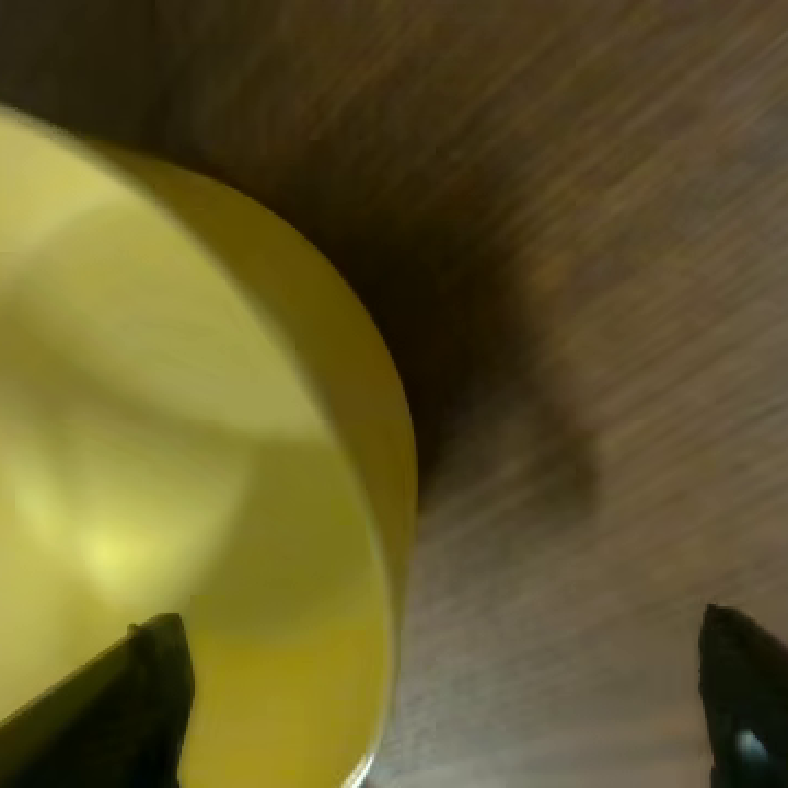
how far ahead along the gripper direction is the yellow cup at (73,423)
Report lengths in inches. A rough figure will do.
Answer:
2in forward.
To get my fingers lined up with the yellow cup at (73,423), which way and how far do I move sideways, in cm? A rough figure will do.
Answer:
Probably 7cm to the left.
